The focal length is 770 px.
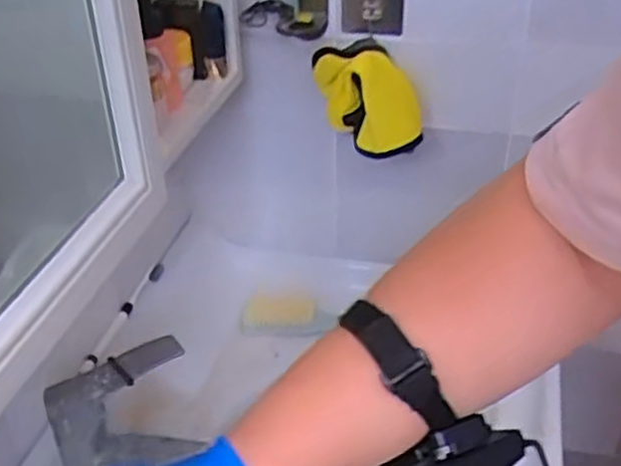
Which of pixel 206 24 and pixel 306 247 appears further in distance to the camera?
pixel 306 247

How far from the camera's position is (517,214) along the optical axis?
43.7 cm

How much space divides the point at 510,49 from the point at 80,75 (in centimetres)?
76.8

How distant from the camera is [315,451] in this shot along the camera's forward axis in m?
0.424

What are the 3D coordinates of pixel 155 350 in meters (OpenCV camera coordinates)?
(-0.141, 0.108, 0.699)

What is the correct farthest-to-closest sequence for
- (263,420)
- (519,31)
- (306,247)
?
(306,247) > (519,31) > (263,420)

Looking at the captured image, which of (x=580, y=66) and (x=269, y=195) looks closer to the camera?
(x=580, y=66)

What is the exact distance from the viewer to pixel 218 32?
0.904m

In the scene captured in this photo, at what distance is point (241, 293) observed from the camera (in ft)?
3.654

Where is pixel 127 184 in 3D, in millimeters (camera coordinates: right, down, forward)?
(-138, -37, 580)

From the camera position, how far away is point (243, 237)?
109.8 cm

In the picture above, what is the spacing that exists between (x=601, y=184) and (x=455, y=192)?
2.083ft

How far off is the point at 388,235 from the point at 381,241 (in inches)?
0.49

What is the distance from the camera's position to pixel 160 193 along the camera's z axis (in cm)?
64.6

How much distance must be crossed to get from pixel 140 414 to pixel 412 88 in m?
0.496

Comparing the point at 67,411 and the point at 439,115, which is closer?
the point at 67,411

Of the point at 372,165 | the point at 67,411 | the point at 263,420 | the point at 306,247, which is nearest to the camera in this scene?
the point at 263,420

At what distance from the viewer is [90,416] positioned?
2.135ft

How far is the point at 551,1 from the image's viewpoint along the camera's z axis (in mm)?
813

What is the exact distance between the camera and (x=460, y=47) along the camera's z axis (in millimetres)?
884

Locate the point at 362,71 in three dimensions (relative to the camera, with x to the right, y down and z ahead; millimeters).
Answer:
(59, -183, 868)

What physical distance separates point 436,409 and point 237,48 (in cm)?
58.0

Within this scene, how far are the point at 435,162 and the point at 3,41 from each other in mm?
731
